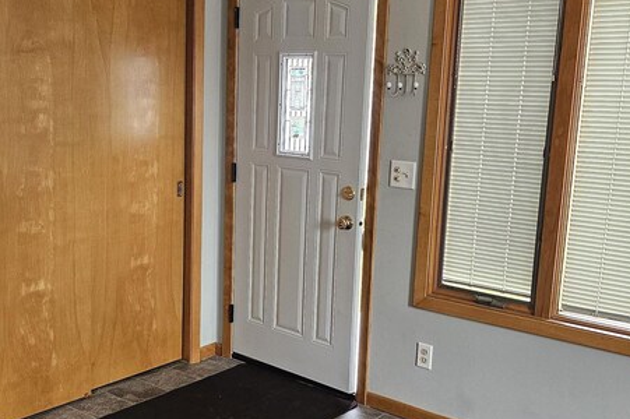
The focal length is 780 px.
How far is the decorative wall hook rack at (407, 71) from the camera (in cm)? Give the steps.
Edges: (405, 47), (405, 95)
Real size ~ 21.7 cm
Size in the image = 95 - 47 = 48 px
Depth = focal length * real size / size in the image = 780 * 21.7 / 48 = 352.6 cm
